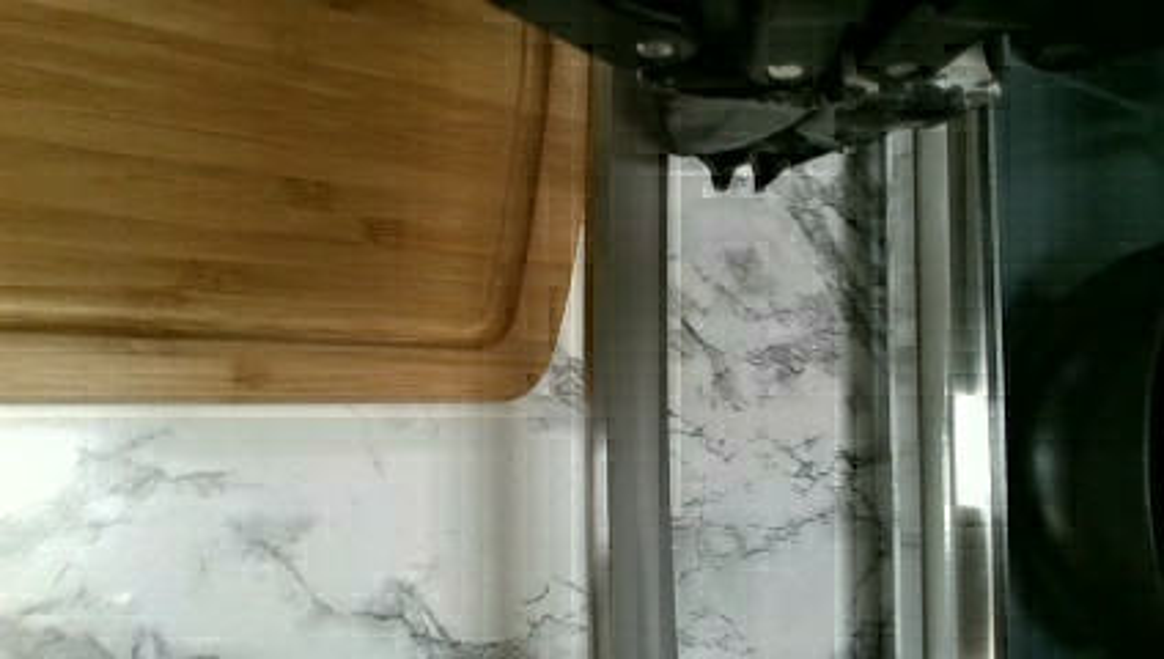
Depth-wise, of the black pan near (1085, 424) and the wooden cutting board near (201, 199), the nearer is the wooden cutting board.
